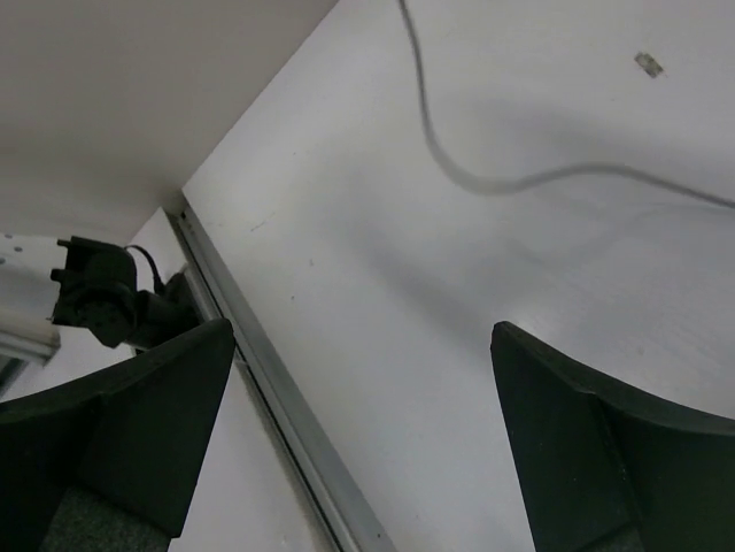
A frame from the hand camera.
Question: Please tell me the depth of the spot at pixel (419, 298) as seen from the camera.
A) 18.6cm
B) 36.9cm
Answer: B

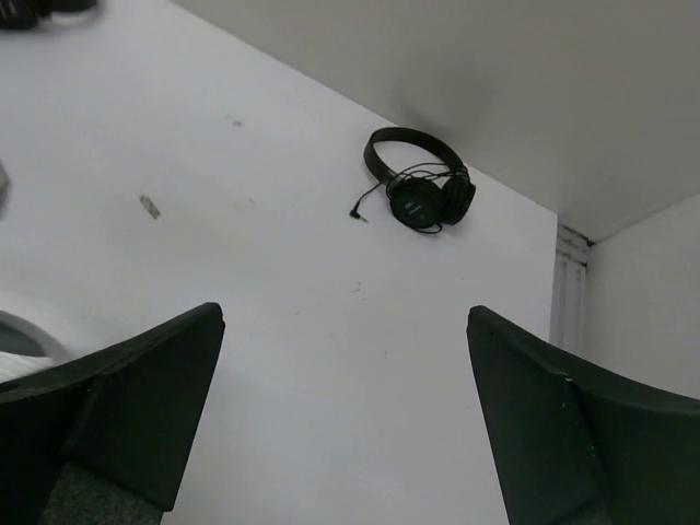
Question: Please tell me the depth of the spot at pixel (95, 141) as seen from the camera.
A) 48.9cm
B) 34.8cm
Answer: A

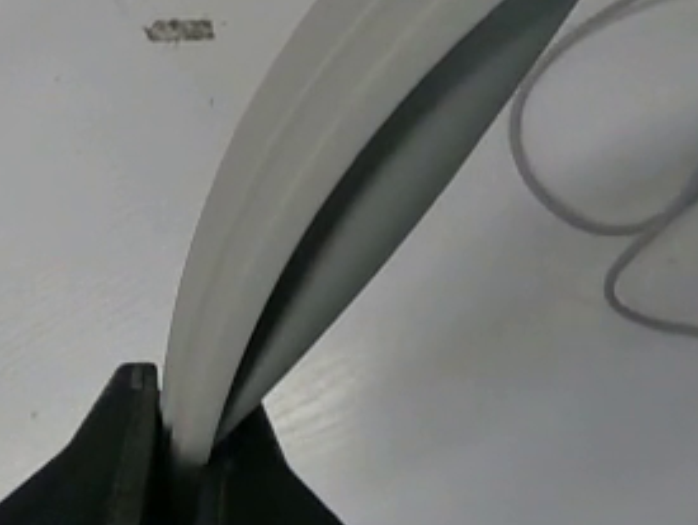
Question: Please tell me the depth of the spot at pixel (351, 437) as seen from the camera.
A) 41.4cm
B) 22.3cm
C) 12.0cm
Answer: A

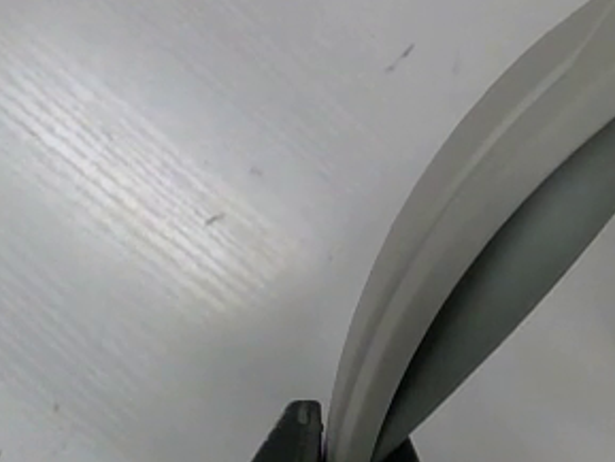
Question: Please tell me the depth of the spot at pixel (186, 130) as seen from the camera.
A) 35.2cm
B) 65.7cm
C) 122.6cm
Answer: A

